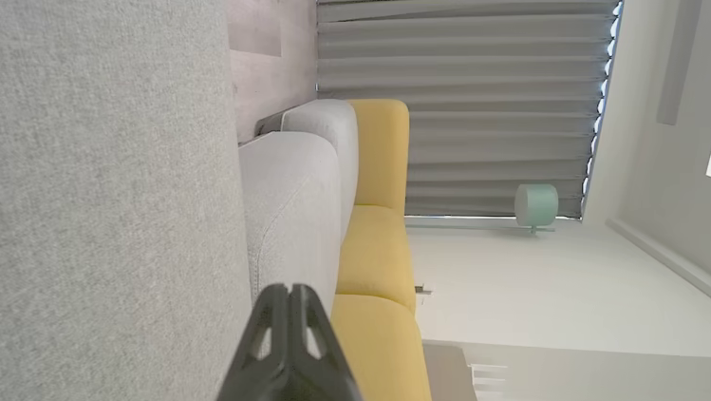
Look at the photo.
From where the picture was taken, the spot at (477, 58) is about 3.514 meters away.
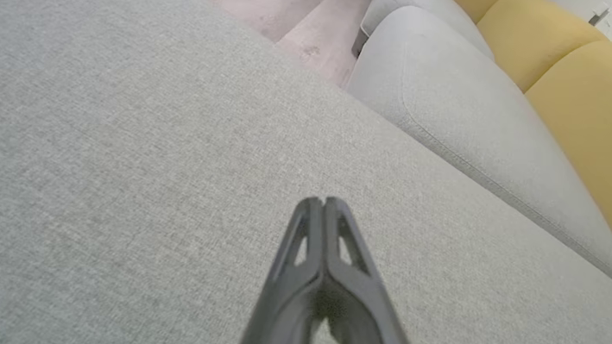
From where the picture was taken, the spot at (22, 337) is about 0.137 meters away.
